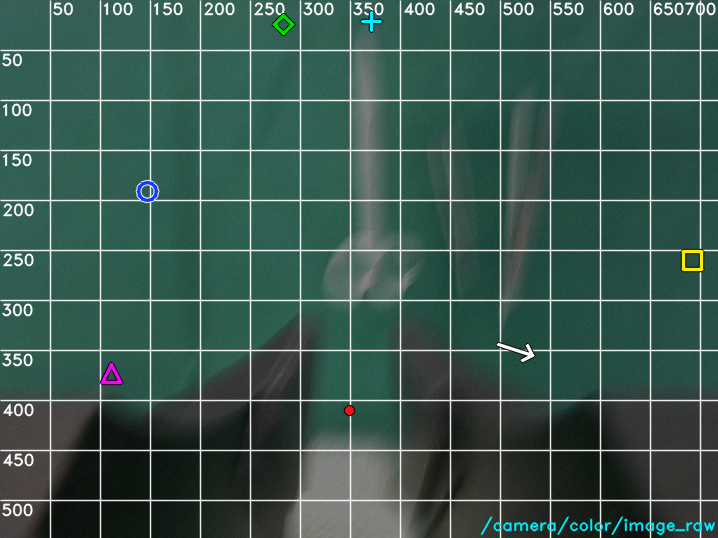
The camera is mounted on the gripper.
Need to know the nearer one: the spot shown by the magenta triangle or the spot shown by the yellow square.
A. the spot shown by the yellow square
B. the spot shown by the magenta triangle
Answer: A
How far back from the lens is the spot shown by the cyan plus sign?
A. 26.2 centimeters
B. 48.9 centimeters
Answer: A
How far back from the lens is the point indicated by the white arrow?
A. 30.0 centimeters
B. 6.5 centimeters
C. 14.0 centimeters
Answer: A
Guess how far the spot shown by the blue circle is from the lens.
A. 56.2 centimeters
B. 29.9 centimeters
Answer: B
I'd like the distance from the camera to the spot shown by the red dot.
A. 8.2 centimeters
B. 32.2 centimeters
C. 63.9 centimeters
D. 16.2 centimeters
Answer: B
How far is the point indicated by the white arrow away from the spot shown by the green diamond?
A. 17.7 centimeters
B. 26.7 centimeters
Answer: B
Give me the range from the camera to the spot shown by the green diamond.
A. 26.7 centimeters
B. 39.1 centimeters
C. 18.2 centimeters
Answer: A
